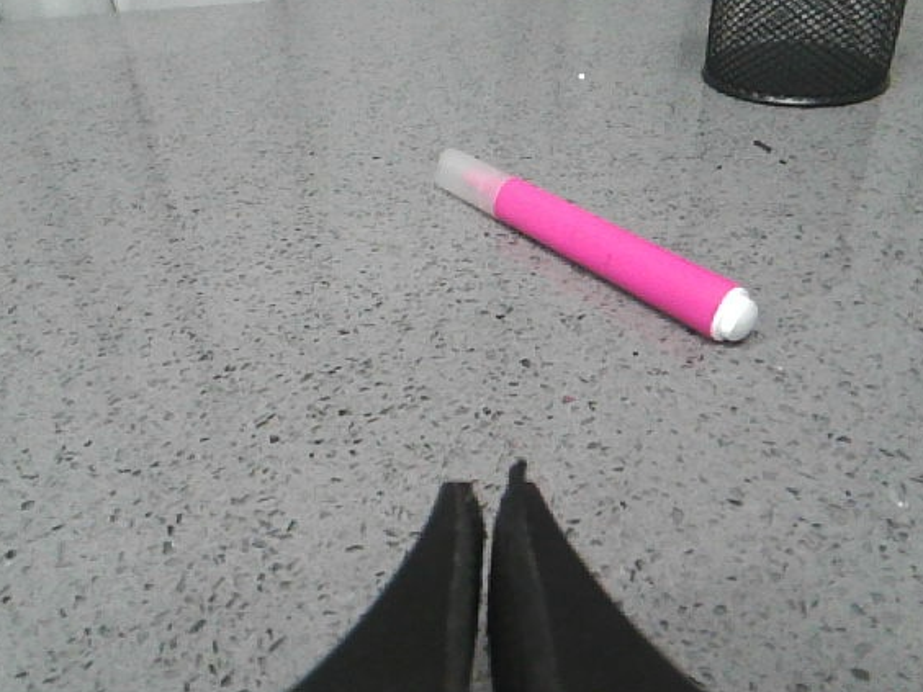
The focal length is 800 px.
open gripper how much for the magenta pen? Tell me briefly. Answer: The magenta pen is roughly 1.6 cm across.
